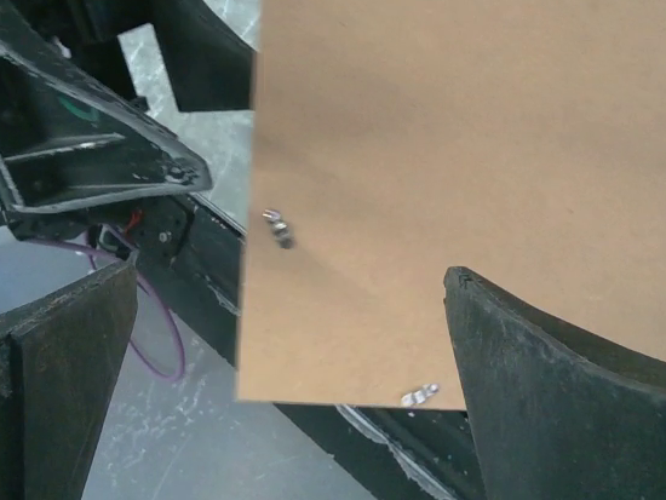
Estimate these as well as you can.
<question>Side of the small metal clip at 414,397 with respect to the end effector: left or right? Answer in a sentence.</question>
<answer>Relative to the gripper, the small metal clip at 414,397 is on the right.</answer>
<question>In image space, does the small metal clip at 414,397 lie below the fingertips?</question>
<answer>Yes.</answer>
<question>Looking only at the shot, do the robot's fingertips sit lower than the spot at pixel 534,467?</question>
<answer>No.</answer>
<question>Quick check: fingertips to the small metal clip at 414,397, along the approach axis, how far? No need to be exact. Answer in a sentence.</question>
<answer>The along-axis distance from the fingertips to the small metal clip at 414,397 works out to 1 in.</answer>
